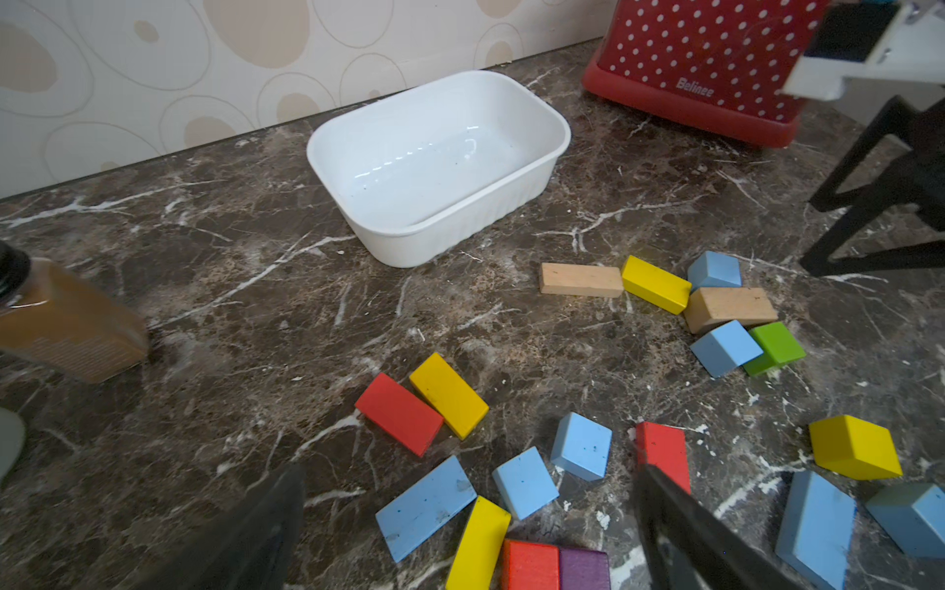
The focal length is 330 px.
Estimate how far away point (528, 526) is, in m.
0.222
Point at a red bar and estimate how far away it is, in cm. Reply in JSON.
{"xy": [389, 404], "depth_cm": 24.3}
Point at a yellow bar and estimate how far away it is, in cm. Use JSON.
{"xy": [480, 545], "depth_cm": 20.4}
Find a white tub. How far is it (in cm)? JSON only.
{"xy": [428, 162], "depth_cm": 39.1}
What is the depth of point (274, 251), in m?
0.324
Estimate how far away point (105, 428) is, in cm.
23.9
